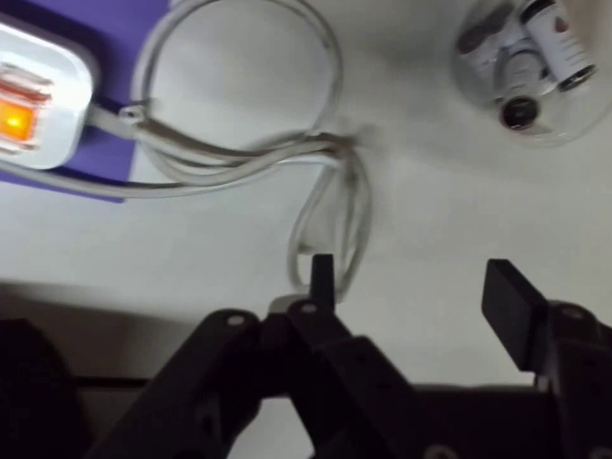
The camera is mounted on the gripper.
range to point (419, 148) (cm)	39.2
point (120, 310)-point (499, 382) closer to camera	point (120, 310)
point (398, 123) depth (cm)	37.7
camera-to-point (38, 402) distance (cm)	35.2
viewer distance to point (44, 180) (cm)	31.7
